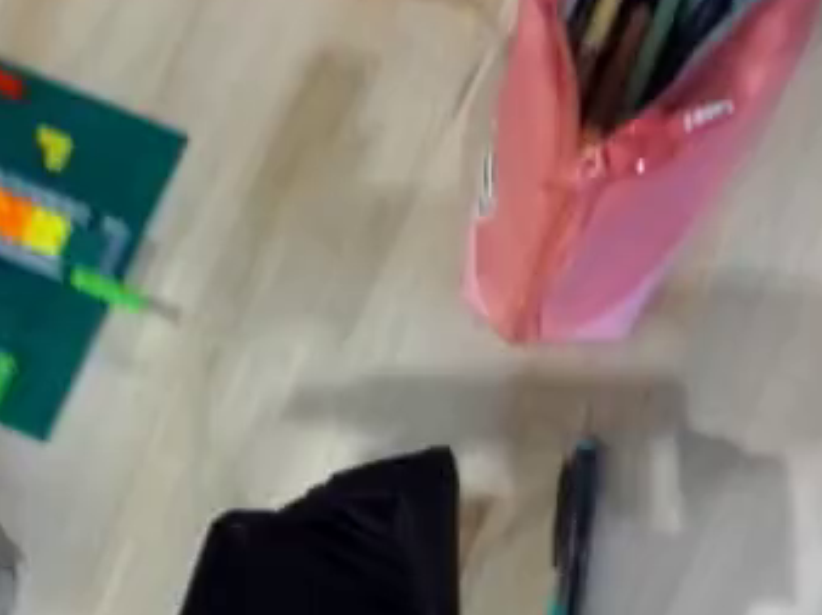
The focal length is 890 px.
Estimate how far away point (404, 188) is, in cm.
41.4
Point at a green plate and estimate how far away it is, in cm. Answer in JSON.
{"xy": [47, 339], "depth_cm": 41.4}
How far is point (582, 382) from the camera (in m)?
0.403
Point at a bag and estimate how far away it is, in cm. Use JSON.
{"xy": [618, 171], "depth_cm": 31.1}
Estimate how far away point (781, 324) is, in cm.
40.1
